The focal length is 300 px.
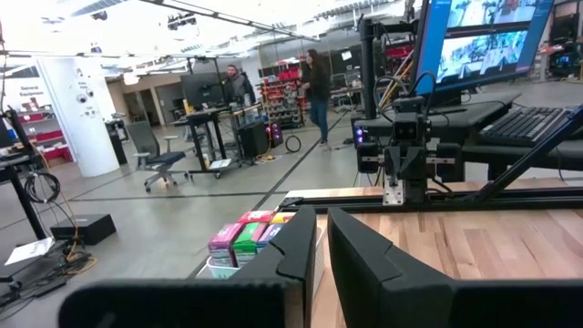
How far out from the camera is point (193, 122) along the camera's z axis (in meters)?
3.323

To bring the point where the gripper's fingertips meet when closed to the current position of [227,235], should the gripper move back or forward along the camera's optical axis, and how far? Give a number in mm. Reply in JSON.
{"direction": "forward", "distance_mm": 390}

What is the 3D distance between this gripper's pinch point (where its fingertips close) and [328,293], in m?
0.429

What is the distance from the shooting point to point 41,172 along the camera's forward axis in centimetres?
232.6

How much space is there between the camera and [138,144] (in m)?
3.504

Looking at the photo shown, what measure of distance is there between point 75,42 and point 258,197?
367.7cm

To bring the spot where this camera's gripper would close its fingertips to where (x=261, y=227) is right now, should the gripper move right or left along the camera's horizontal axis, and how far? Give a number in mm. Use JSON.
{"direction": "left", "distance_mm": 65}

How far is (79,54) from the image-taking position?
4.126 m

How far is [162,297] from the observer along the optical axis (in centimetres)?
3.6

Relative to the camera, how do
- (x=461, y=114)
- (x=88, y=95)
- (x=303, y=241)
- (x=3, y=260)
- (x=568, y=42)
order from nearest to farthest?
(x=303, y=241) → (x=461, y=114) → (x=3, y=260) → (x=568, y=42) → (x=88, y=95)

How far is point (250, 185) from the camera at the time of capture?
3015mm

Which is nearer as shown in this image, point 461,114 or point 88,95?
point 461,114

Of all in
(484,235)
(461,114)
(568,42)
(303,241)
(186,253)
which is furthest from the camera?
(568,42)

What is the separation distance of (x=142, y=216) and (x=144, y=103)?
9.171 ft

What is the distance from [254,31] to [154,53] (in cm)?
161.0

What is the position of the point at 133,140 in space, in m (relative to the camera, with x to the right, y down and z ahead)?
(-1.911, -0.303, 3.488)

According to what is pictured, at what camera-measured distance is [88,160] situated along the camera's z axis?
426.3 centimetres

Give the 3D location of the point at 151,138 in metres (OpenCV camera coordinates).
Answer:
(-1.697, -0.336, 3.498)

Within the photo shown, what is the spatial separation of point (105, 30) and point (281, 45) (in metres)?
2.629

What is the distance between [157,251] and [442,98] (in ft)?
6.933

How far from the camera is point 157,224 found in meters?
2.603

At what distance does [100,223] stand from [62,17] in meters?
2.979

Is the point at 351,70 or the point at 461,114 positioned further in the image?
the point at 351,70

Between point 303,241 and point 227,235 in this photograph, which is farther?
point 227,235

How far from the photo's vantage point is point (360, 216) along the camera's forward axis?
69.7 cm

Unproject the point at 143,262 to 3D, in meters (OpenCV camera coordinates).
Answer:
(-1.066, 0.684, 2.072)

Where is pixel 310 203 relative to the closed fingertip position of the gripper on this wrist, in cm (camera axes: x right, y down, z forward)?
(3.3, 8.2, 68.7)
